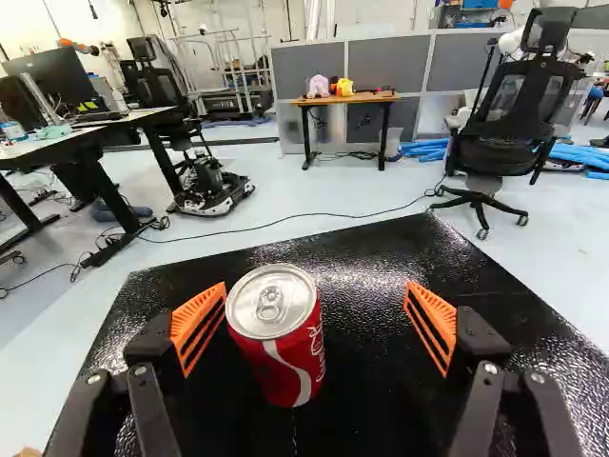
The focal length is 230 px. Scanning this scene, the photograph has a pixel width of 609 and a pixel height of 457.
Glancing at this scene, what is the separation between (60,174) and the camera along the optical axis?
2.21 meters

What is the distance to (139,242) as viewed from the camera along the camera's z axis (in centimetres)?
173.3

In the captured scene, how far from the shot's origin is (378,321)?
23.2 cm

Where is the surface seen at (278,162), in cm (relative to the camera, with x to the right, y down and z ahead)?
(-45.4, -99.2, 291.6)

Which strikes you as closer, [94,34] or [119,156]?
[119,156]

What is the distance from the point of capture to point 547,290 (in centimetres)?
117.1

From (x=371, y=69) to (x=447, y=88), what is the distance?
864 millimetres

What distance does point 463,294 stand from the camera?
250 mm

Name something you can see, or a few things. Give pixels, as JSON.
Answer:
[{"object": "red drink can", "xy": [288, 357]}]

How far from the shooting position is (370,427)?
166 mm

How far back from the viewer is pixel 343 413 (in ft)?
0.57

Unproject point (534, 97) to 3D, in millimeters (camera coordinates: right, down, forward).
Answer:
(1121, -722, 1113)

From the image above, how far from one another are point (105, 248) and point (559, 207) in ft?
11.26

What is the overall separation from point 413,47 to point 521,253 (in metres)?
2.23

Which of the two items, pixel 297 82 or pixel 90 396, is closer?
pixel 90 396

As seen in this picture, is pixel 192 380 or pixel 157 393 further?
pixel 192 380

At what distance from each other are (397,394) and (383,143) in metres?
2.71

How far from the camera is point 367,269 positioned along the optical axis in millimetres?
289
